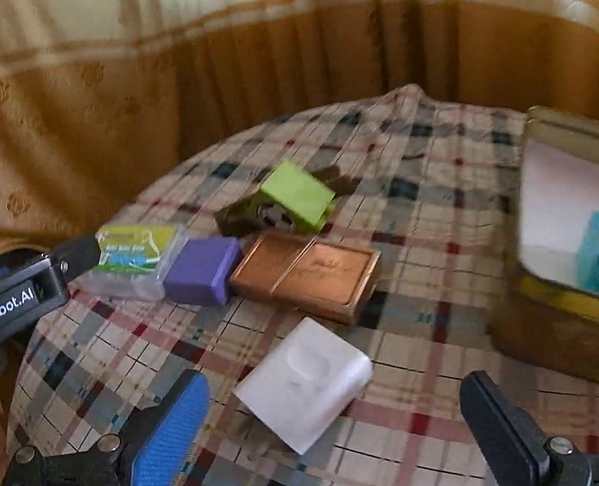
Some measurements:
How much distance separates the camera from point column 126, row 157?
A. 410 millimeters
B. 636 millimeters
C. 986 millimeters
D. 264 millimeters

C

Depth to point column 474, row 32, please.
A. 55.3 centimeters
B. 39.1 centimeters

B

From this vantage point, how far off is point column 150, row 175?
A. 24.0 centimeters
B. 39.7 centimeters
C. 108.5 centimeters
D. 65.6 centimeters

C

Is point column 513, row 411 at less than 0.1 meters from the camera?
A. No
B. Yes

B

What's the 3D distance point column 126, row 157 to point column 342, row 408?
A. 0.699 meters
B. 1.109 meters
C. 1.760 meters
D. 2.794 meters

B

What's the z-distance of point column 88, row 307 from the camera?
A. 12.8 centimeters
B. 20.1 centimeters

B

